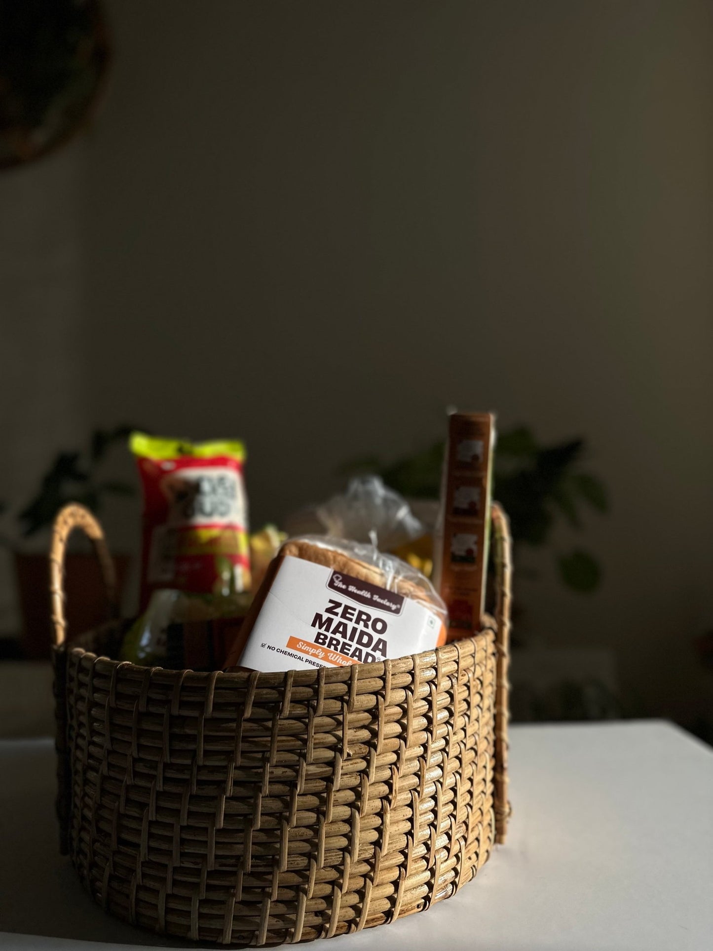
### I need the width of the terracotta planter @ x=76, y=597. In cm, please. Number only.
13.6

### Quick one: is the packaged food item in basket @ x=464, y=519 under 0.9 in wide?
no

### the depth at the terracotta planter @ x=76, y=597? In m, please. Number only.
1.681

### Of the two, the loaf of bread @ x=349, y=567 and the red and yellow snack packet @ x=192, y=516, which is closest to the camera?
loaf of bread

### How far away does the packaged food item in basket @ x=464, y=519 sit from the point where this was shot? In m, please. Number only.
0.915

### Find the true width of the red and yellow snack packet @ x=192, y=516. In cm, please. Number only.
8.9

